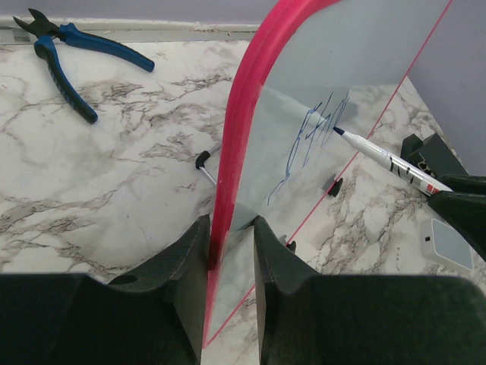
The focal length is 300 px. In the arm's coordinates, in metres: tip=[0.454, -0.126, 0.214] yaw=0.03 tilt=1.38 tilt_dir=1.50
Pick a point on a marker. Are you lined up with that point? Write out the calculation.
Marker: at (393, 163)
Where the gripper would land if it went straight down: (232, 223)
Gap right in the image ≈ 0.093 m
Gap up in the image ≈ 0.042 m
Image right, in the arm's axes = (cos(yaw), sin(yaw)) = (cos(0.03), sin(0.03)) = (1.000, 0.030)
Image up, in the arm's axes = (-sin(yaw), cos(yaw)) = (-0.030, 1.000)
Move = gap right * image right + gap up * image up = 0.093 * (1.000, 0.030) + 0.042 * (-0.030, 1.000) = (0.092, 0.045) m
New position = tip + move = (0.454, -0.126) + (0.092, 0.045) = (0.546, -0.081) m
Distance to move = sqrt(0.092^2 + 0.045^2) = 0.102 m
Lined up (within 0.02 m)? 0.102 >= 0.02, so no
